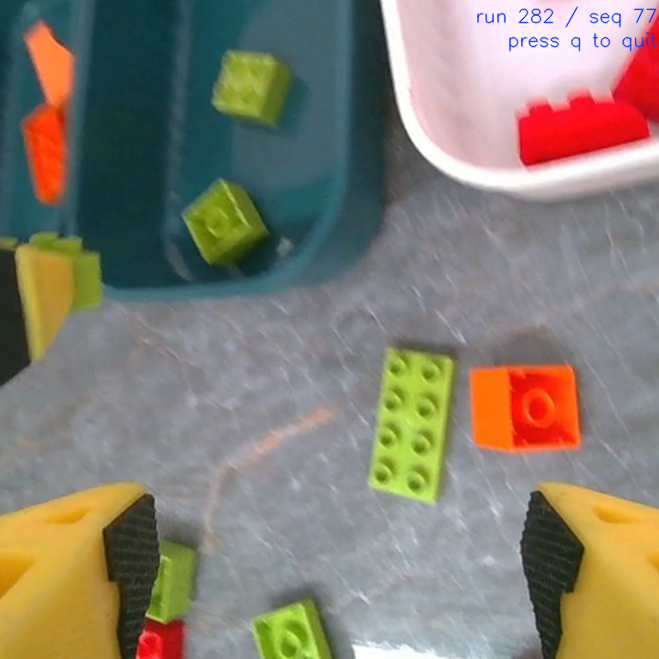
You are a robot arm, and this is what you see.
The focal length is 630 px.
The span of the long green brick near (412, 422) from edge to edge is 0.033m.
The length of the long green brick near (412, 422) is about 0.065m.
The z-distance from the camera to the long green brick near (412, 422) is 0.277m.
